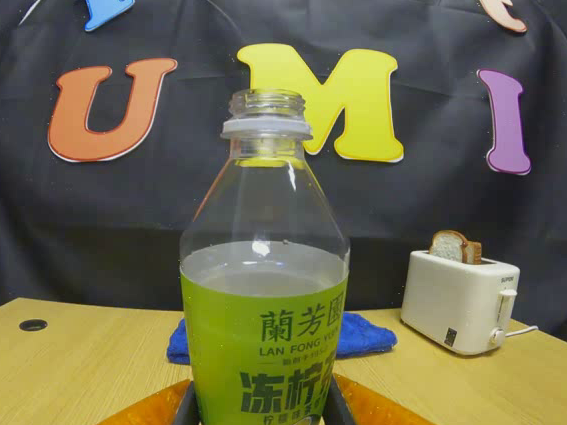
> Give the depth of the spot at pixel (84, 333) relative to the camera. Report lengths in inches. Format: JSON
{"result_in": 15.7}
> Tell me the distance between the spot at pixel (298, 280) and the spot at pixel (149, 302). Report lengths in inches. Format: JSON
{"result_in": 22.2}
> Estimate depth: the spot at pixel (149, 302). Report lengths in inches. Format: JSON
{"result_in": 21.9}
